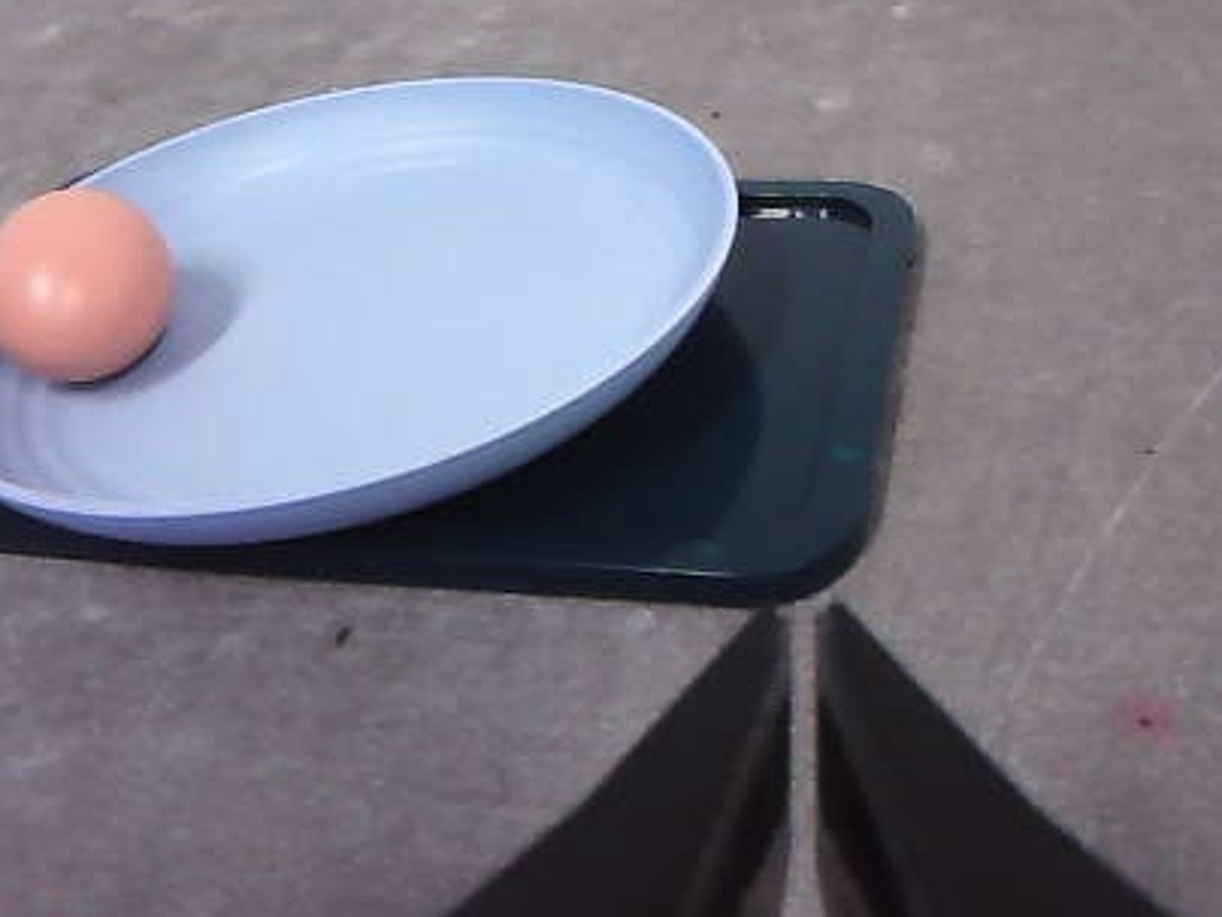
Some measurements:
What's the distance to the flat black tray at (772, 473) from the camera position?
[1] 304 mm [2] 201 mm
[1]
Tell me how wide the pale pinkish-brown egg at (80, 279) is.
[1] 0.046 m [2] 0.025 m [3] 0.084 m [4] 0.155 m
[1]
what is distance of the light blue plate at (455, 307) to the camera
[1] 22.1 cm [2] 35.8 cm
[2]
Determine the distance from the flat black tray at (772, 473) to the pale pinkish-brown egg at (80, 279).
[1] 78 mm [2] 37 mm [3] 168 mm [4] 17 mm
[3]
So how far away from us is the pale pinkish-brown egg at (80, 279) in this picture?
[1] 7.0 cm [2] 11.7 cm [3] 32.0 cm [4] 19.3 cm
[3]
